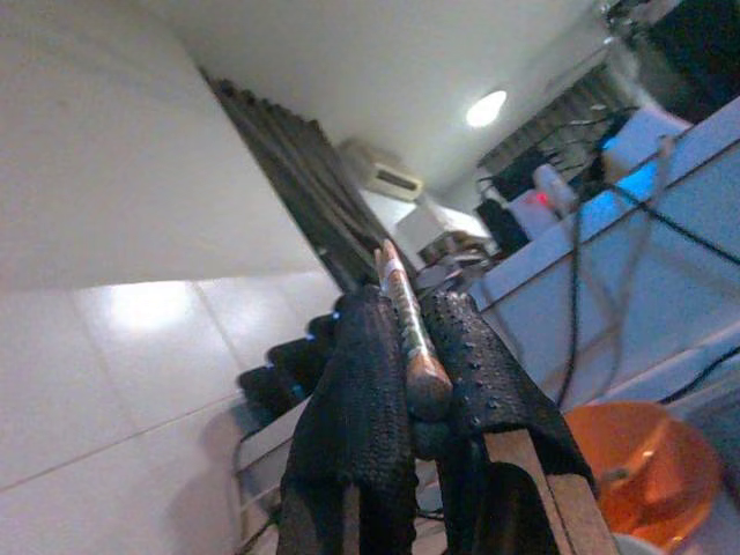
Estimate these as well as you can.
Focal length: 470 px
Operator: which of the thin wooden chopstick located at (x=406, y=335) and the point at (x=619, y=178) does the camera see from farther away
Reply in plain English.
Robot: Probably the point at (x=619, y=178).
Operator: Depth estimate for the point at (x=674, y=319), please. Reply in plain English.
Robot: 51.1 centimetres from the camera.
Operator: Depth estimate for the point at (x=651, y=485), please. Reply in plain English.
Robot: That's 36.3 centimetres.
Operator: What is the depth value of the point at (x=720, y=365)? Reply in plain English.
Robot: Estimated at 49.1 centimetres.
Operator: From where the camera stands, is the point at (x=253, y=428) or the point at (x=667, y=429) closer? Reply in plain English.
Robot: Closer: the point at (x=667, y=429)
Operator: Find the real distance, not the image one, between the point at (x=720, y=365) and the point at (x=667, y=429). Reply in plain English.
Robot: Somewhere around 14.2 centimetres.
